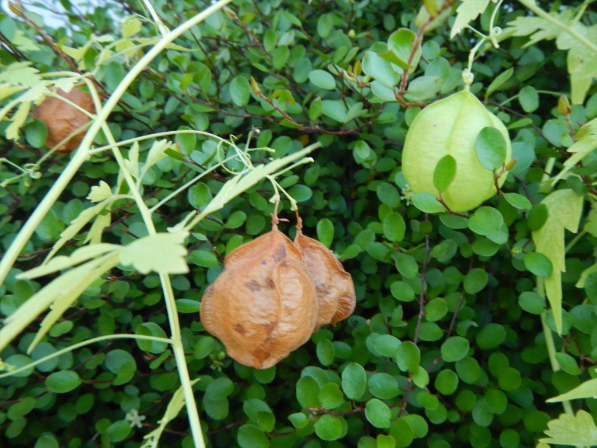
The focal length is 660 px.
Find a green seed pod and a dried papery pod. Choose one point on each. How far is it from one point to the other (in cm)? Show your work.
Green seed pod: pixel (456, 143), depth ≈ 16.3 cm
Dried papery pod: pixel (261, 301), depth ≈ 14.9 cm
Difference across the image ≈ 6.0 cm
Depth difference = 16.3 − 14.9 = 1.4 cm
Total distance = √(difference across the image² + depth difference²) = √(6.0² + 1.4²) = 6.2 cm
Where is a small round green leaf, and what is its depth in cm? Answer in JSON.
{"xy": [491, 148], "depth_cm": 15.7}
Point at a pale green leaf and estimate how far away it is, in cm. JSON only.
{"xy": [555, 242], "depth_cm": 17.5}
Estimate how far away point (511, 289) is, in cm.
19.7
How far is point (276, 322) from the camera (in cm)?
14.9
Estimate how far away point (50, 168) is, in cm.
21.0
